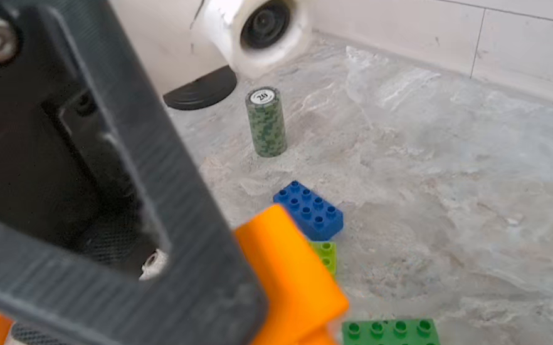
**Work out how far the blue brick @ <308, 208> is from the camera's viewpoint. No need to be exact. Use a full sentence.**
From where the picture was taken, the blue brick @ <308, 208> is about 411 mm away.

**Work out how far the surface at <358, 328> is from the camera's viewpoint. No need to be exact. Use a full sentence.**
From where the picture was taken, the surface at <358, 328> is about 326 mm away.

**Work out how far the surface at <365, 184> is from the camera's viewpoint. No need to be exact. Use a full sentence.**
From where the picture was taken, the surface at <365, 184> is about 461 mm away.

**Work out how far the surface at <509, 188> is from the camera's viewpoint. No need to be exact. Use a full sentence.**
From where the picture was taken, the surface at <509, 188> is about 438 mm away.

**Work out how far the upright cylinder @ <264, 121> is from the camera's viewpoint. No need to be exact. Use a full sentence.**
From where the picture was taken, the upright cylinder @ <264, 121> is about 485 mm away.

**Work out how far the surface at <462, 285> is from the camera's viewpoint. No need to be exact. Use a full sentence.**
From where the picture was taken, the surface at <462, 285> is about 370 mm away.

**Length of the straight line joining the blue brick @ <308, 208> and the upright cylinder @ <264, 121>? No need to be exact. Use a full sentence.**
The 3D distance between the blue brick @ <308, 208> and the upright cylinder @ <264, 121> comes to 123 mm.

